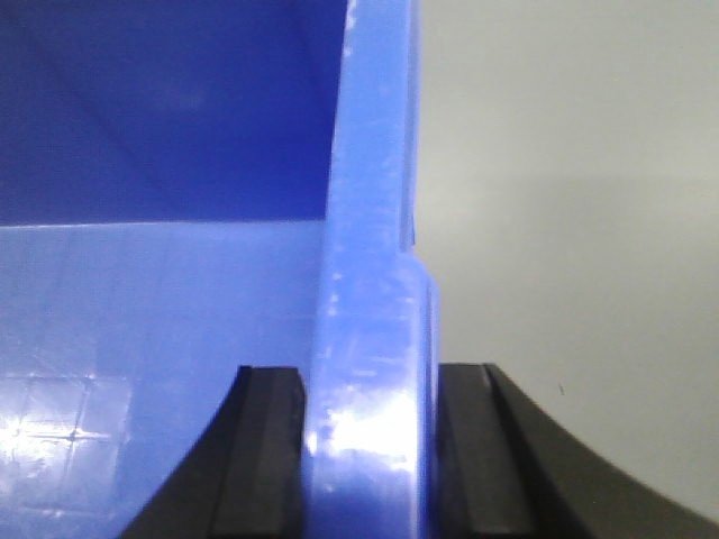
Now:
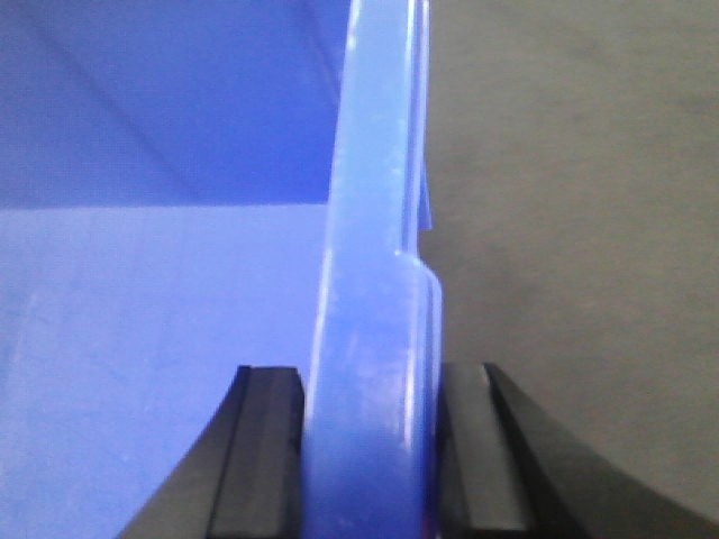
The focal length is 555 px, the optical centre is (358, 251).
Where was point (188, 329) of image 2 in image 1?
[172, 331]
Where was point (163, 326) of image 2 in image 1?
[147, 328]
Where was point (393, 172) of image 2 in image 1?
moved
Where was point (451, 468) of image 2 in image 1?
on the gripper
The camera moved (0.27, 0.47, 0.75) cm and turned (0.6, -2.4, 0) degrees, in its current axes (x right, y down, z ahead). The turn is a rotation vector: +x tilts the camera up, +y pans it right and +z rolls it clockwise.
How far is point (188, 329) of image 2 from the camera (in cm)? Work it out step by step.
Match in image 1: (172, 331)
Lens distortion: small
With the camera's turn undone = (172, 331) rotated by (-0.6, 2.4, 0) degrees = (197, 336)
Parallax in x = 197 - 188 = 9 px, too small to triangulate
Depth by eye ≈ 29.8 cm
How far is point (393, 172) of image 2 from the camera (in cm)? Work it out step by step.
Match in image 1: it moved, so can't triangulate
Depth by eye ≈ 11.2 cm
